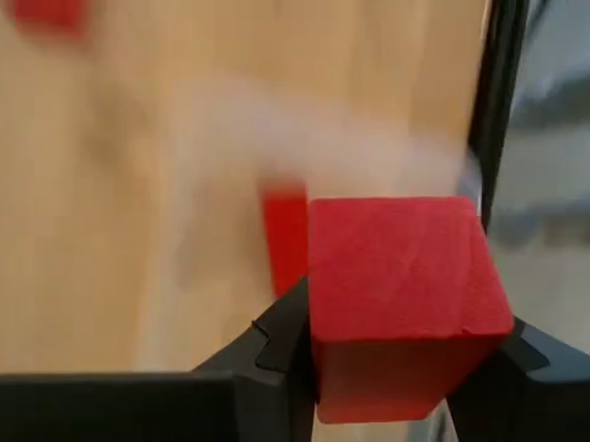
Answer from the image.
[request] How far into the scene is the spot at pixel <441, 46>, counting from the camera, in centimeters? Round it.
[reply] 30 centimeters
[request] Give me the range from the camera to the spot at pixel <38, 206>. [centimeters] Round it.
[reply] 22 centimeters
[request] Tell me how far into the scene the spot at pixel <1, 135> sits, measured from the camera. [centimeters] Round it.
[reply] 21 centimeters
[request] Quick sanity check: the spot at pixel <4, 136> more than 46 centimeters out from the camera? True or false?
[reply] false
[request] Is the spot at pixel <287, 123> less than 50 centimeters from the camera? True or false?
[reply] true
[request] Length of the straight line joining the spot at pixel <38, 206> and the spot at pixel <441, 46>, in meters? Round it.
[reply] 0.29 meters
